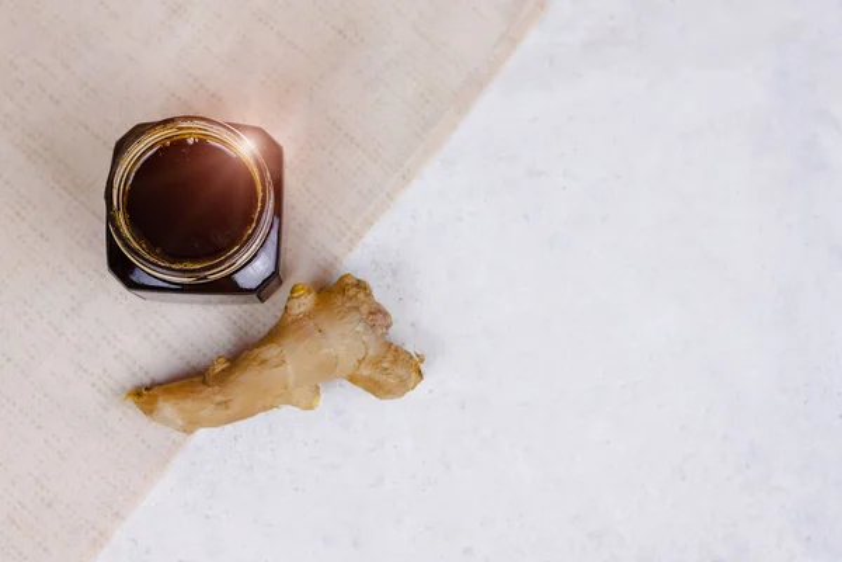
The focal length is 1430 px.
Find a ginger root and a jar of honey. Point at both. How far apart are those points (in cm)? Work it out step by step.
Ginger root: pixel (292, 363), depth ≈ 57.8 cm
Jar of honey: pixel (195, 211), depth ≈ 53.4 cm
Offset across the image ≈ 6.7 cm
Depth offset = 57.8 - 53.4 = 4.4 cm
Distance = √(offset across the image² + depth offset²) = √(6.7² + 4.4²) = 8.0 cm
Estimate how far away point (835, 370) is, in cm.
63.1
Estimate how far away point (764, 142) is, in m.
0.62
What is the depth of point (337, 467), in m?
0.61
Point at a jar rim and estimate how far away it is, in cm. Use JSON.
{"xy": [190, 266], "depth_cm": 52.5}
